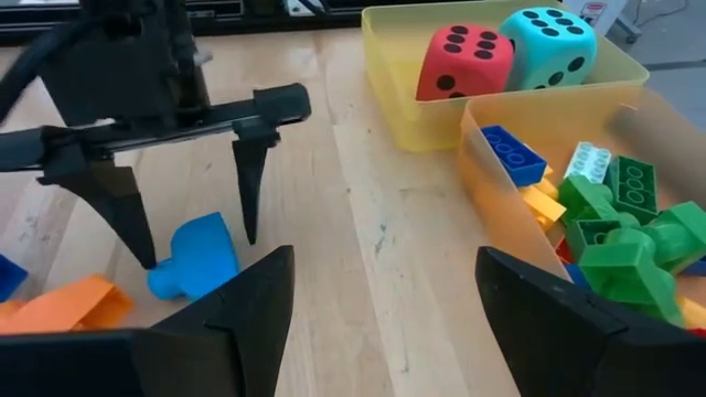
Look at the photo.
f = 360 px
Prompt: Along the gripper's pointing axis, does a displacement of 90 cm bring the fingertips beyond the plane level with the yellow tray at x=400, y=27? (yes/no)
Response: Yes.

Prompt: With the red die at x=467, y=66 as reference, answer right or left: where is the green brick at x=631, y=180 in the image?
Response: Right.

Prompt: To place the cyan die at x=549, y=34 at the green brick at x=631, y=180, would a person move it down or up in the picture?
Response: Down.

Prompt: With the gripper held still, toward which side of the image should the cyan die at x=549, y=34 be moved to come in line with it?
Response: Left.

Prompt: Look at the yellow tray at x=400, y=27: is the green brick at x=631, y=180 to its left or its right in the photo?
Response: Right.

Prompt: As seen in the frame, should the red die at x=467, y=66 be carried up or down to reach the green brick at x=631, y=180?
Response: Down.

